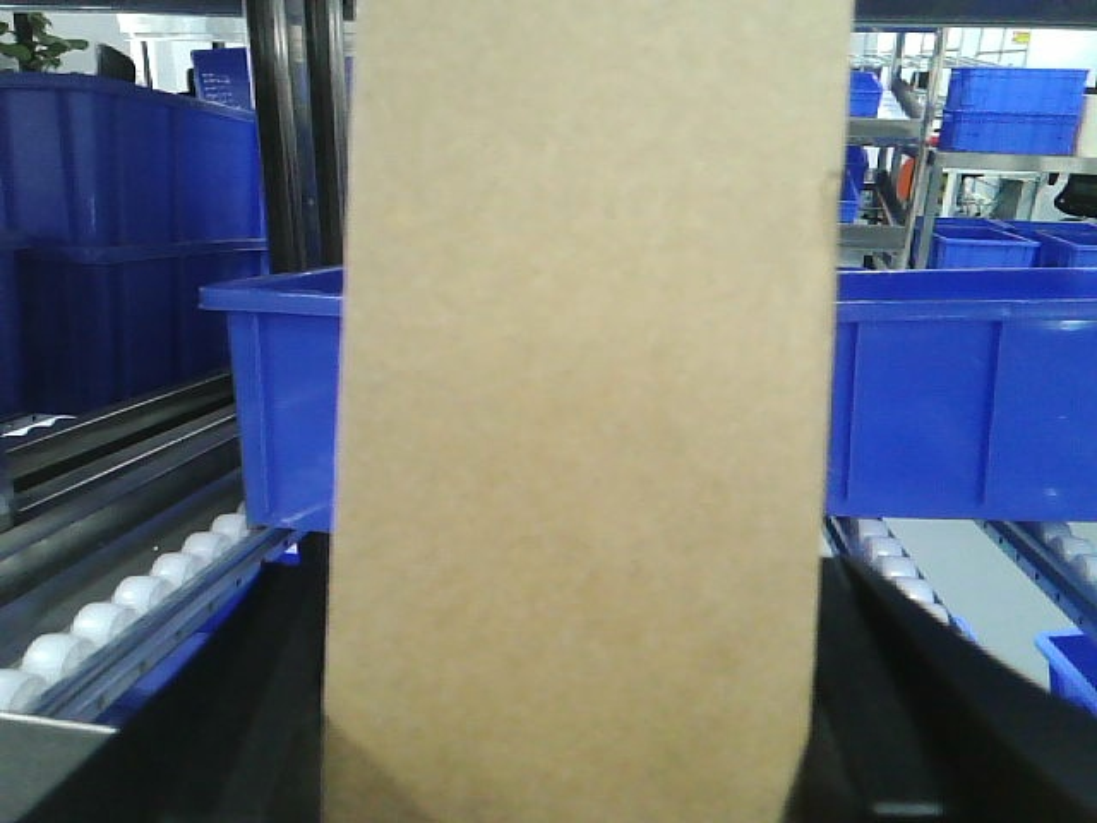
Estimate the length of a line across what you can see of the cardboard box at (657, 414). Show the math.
True size ≈ 4.6 cm
Opposite edges: (339, 399), (829, 423)
Apparent size = sqrt((829 - 339)^2 + (423 - 399)^2) = 491 px
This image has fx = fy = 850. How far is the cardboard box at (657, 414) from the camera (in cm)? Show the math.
Distance = focal length * true size / apparent size = 850 * 4.6 / 491 = 8.0 cm
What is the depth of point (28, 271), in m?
0.83
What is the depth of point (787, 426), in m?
0.08
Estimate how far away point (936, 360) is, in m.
0.60
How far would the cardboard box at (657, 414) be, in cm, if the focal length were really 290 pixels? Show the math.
Distance = focal length * true size / apparent size = 290 * 4.6 / 491 = 2.7 cm
